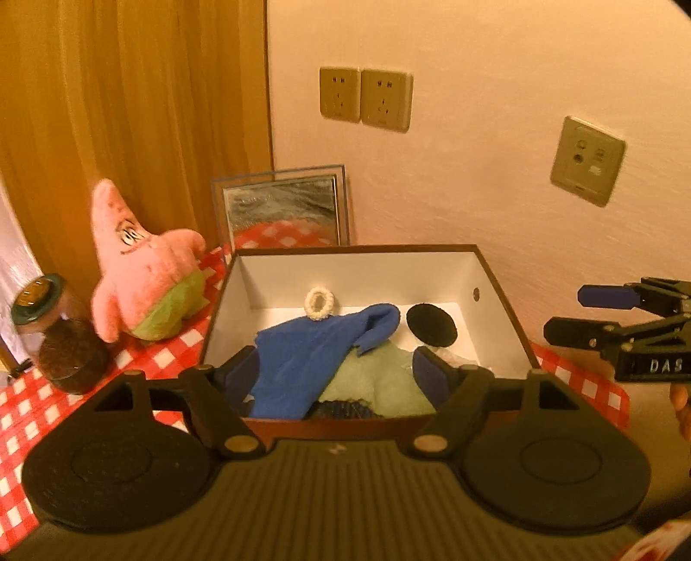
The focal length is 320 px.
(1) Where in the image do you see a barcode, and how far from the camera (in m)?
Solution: no barcode visible
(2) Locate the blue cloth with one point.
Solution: (319,345)
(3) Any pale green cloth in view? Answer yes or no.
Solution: yes
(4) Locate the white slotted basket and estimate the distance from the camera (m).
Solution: can't see any white slotted basket
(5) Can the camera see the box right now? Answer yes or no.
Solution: yes
